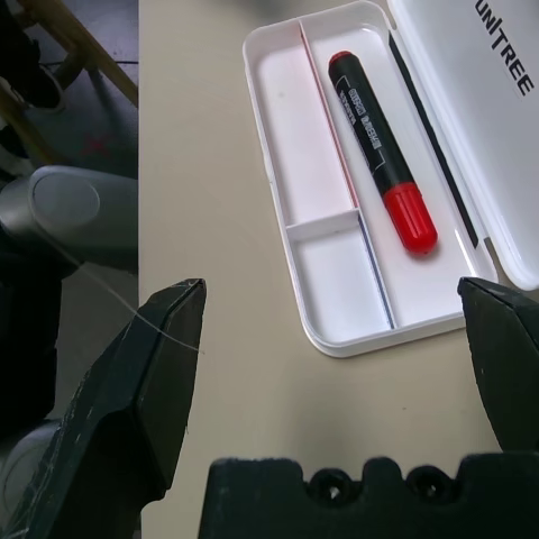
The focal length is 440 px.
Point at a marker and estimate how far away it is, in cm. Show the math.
Position in the image: (401, 195)
Edges: (368, 160), (397, 146)
Apparent size = sqrt((397 - 368)^2 + (160 - 146)^2) = 32 px
Actual size ≈ 1.6 cm
Distance = focal length * actual size / apparent size = 440 * 1.6 / 32 = 22.0 cm
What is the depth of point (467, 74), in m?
0.202
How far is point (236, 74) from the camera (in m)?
0.271
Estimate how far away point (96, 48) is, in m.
1.171
